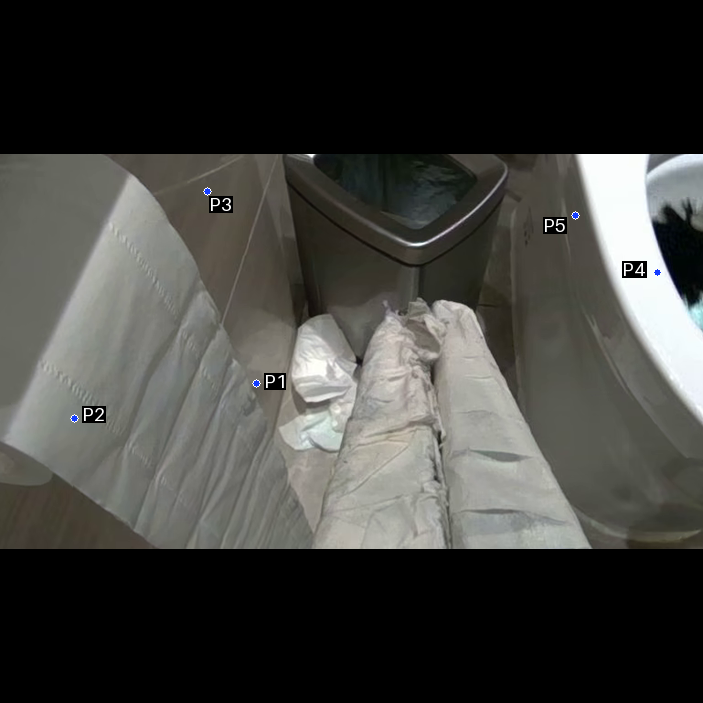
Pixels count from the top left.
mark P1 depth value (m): 0.746
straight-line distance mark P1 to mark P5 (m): 0.429
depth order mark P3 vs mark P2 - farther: mark P3
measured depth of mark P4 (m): 0.424
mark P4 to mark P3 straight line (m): 0.379
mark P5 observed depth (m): 0.481
